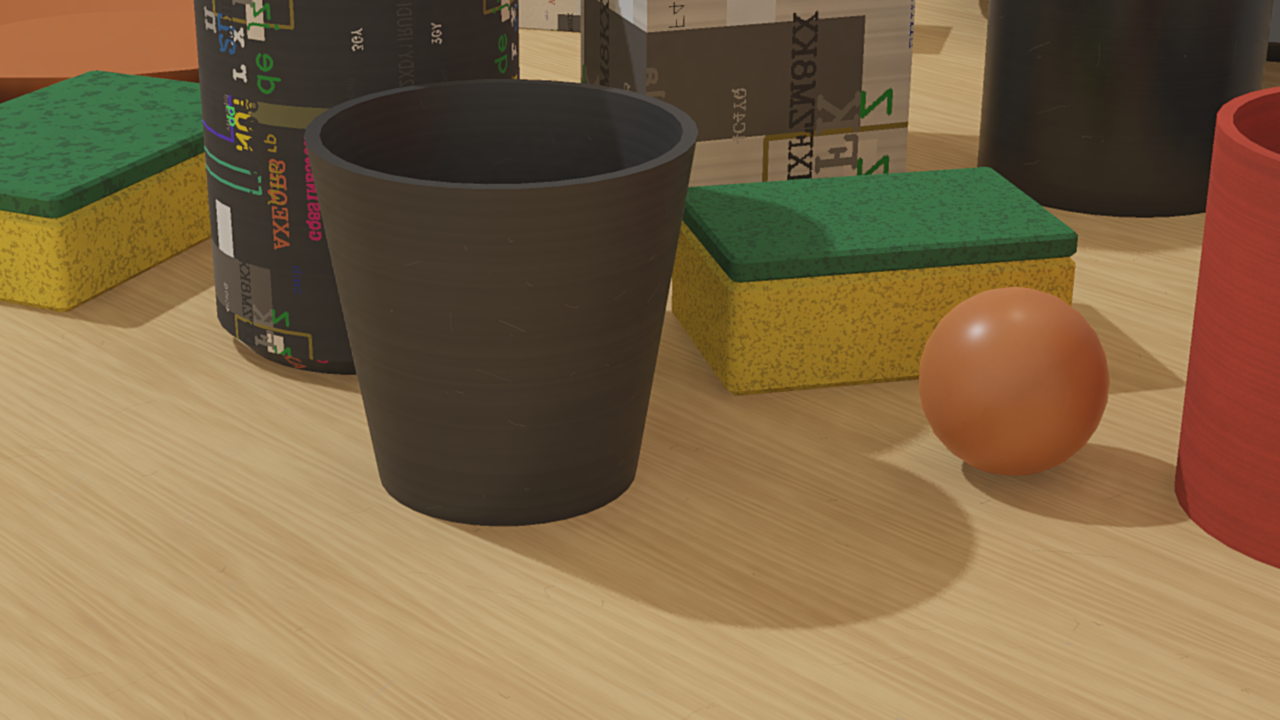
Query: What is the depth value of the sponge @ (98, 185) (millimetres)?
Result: Looks like 531 mm.
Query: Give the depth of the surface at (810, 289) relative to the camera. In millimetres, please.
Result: Roughly 476 mm.
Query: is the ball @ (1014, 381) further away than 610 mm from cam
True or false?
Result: False.
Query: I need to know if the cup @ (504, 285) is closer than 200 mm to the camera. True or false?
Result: False.
